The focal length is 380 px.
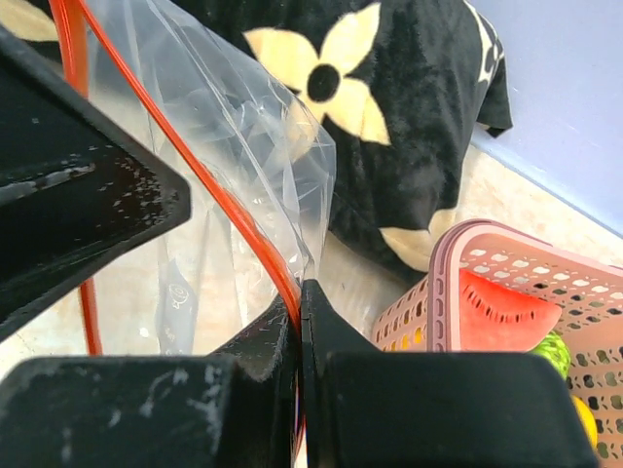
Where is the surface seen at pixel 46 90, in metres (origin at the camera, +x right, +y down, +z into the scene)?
(-0.049, -0.027, 0.070)

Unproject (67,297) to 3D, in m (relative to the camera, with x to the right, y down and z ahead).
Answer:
(-0.220, 0.055, 0.340)

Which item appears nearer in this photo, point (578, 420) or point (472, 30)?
point (578, 420)

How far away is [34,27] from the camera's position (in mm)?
375

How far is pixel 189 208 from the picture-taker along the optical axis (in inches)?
4.54

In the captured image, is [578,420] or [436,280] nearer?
[578,420]

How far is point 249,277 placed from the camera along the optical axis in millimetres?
396

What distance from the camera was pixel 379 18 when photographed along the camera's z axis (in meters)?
0.351

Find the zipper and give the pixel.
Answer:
(209, 185)

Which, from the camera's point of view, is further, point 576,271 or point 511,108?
point 511,108

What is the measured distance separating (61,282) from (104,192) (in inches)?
0.87

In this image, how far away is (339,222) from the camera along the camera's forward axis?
39.5 centimetres

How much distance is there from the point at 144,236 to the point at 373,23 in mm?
330

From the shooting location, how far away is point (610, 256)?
1.961 feet

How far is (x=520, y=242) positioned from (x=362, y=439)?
1.039 feet

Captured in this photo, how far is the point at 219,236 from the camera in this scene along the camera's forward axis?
405 millimetres

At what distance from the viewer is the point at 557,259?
0.316m

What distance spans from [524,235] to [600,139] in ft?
1.278
